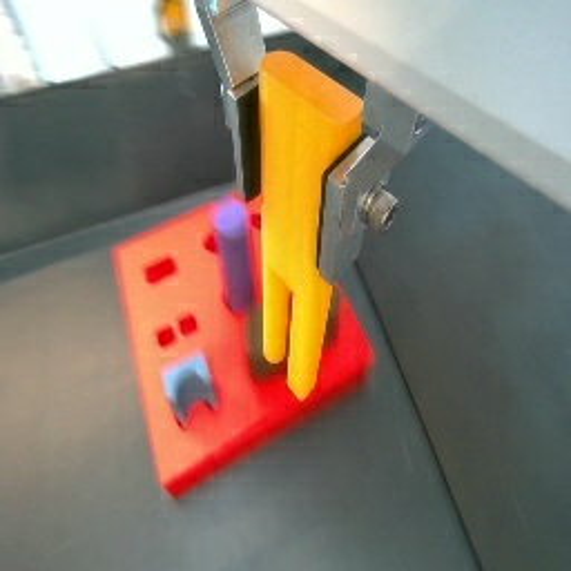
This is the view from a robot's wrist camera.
Distance from camera: which is greater, pixel <210, 500> or pixel <101, 39>?
It would be pixel <101, 39>.
farther from camera: pixel <235, 224> than pixel <141, 150>? Answer yes or no.
No.
Is pixel <228, 284> out past 21 cm from the camera? Answer yes or no.
Yes.
Pixel <433, 221> or pixel <175, 413>: which one is nearer the camera?
Closer: pixel <175, 413>
